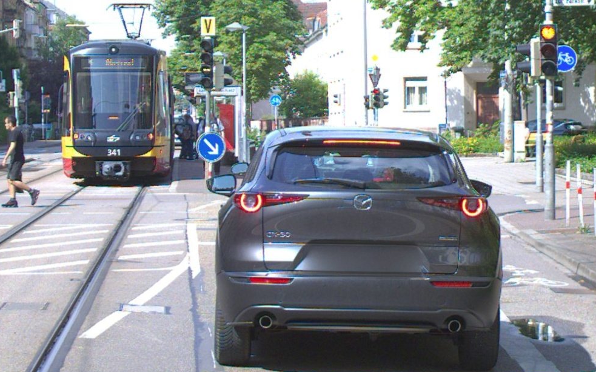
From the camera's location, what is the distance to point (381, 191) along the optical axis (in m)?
12.4

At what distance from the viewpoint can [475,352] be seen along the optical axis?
12993 mm

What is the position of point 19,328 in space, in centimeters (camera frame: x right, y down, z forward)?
(-205, 104, 1527)

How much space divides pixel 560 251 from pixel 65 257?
6.62m

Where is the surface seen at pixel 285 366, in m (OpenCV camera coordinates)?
(-0.08, 1.09, 12.66)

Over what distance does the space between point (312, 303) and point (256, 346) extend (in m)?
0.63

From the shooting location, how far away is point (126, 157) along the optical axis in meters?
50.1

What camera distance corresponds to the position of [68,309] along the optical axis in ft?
55.1

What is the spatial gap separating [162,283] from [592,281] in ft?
15.5

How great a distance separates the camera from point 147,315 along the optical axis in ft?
54.0

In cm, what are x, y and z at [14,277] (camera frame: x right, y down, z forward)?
(-277, 88, 2029)

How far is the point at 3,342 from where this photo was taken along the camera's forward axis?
14214mm

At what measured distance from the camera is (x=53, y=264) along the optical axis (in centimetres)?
2198

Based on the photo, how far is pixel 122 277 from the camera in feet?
66.0

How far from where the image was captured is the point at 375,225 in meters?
12.4

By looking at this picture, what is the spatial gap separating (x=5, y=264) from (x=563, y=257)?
7132mm

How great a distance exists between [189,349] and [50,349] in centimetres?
94

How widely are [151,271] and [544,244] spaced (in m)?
8.05
